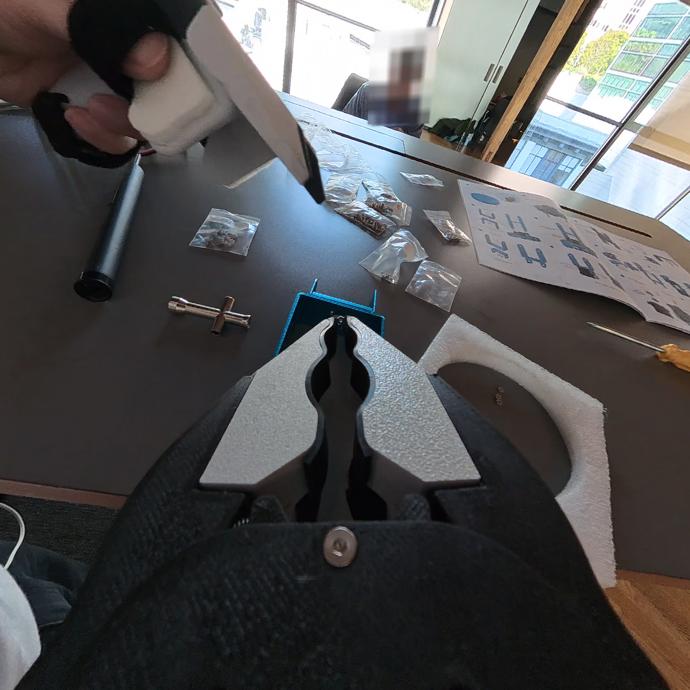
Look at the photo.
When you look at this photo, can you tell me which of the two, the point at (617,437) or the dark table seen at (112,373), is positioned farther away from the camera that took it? The point at (617,437) is the more distant one.
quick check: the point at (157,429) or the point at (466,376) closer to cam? The point at (157,429) is closer to the camera.
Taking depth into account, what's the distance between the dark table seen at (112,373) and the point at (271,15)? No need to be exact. Around 381 cm, point to point.
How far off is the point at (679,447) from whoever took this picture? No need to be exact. 21 cm, roughly.
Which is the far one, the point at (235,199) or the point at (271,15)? The point at (271,15) is the farther one.
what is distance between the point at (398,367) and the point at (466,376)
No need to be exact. Somewhere around 12 cm.
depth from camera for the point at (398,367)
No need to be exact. The depth is 10 cm.
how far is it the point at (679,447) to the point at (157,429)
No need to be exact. Approximately 34 cm.
